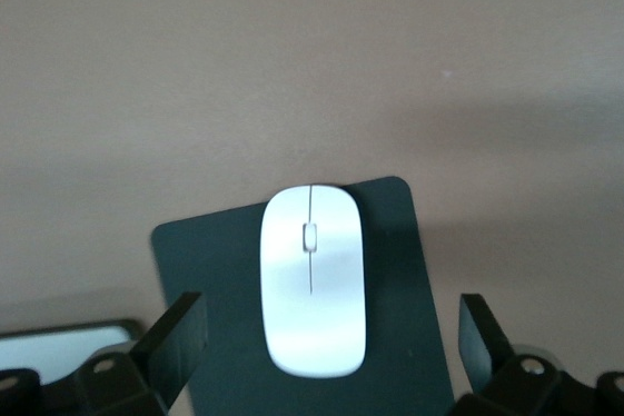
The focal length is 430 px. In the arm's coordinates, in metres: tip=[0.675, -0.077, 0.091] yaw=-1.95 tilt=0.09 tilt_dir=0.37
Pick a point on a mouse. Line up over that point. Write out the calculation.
Mouse: at (313, 288)
Spot straight below the gripper: (349, 264)
Error right in the picture ≈ -0.020 m
Error up in the picture ≈ -0.013 m
Picture right, in the arm's axes = (cos(yaw), sin(yaw)) = (cos(-1.95), sin(-1.95)) = (-0.370, -0.929)
Picture up, in the arm's axes = (-sin(yaw), cos(yaw)) = (0.929, -0.370)
Move = error right × picture right + error up × picture up = -0.020 × (-0.370, -0.929) + (-0.013) × (0.929, -0.370) = (-0.005, 0.023) m
Goal = tip + move = (0.675, -0.077) + (-0.005, 0.023) = (0.670, -0.054) m
Distance to move = √((-0.005)² + 0.023²) = 0.024 m
Lined up before moving (within 0.02 m)? 0.024 ≥ 0.02, so no
